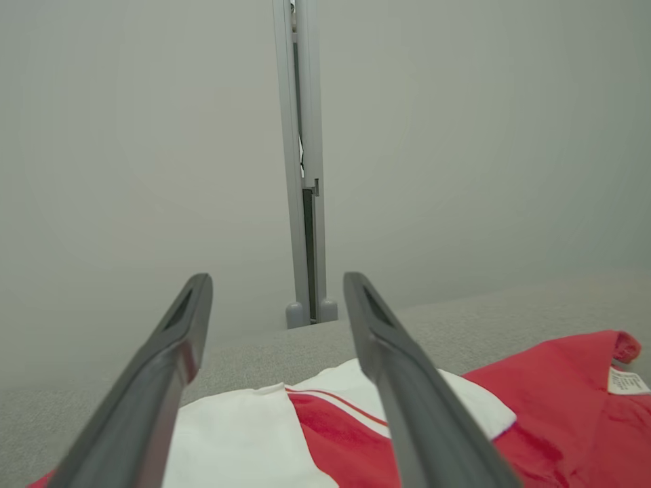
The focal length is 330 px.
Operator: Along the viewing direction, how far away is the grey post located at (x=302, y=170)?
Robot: Estimated at 0.656 m.
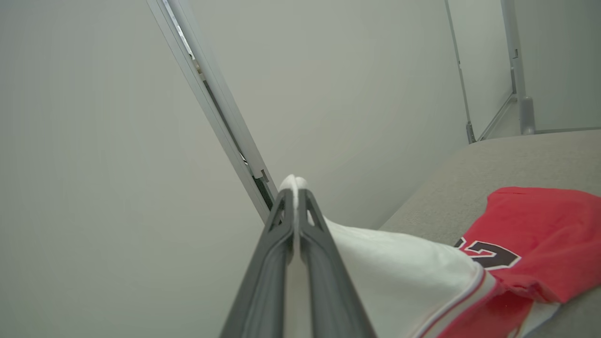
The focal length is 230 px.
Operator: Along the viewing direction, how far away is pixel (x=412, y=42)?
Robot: Estimated at 0.826 m.
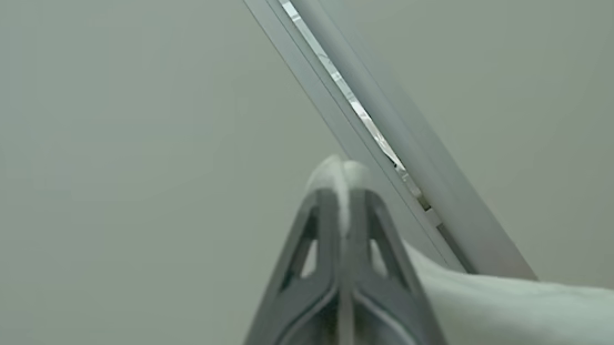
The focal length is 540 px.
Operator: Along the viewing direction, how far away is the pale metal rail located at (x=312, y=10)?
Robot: Estimated at 0.477 m.
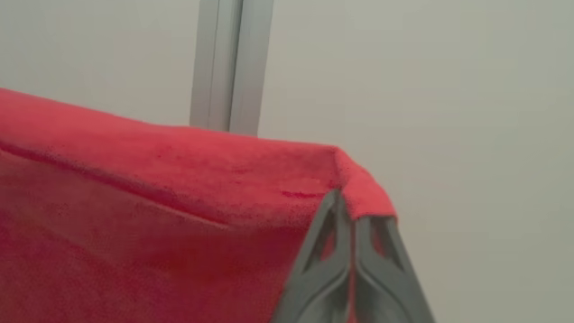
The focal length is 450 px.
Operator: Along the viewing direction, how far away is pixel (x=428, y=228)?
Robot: Estimated at 0.345 m.
